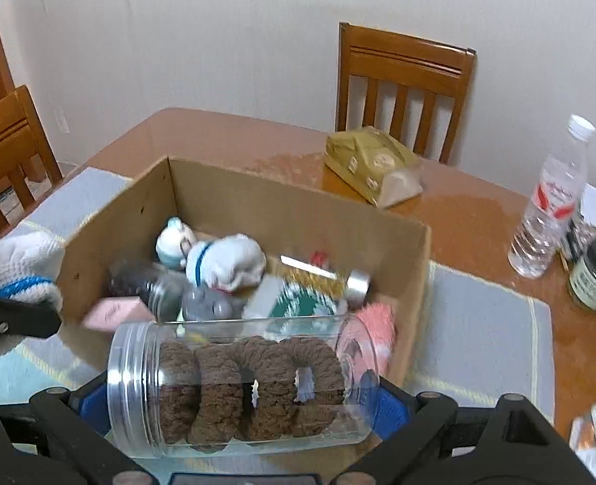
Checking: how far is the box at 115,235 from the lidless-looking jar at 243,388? ~30.5 cm
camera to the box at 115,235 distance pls Looks like 34.8 cm.
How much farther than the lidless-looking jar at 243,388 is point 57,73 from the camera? 131.2 cm behind.
